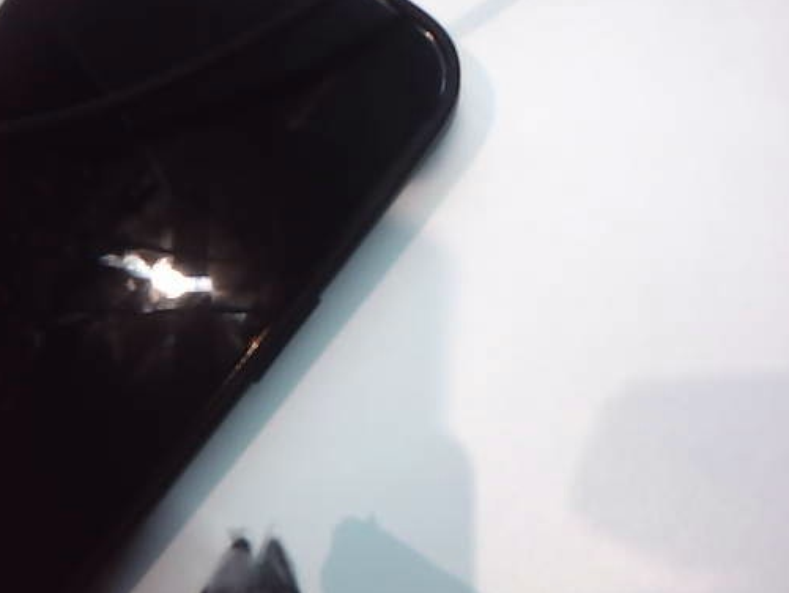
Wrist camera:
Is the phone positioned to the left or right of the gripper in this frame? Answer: left
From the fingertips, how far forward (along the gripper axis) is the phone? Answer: ~4.8 cm
